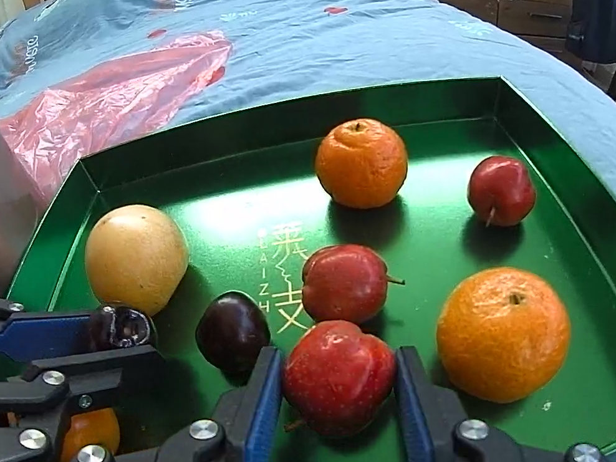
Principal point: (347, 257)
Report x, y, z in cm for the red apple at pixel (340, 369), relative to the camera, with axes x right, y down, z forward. [0.1, 3.1, 10.3]
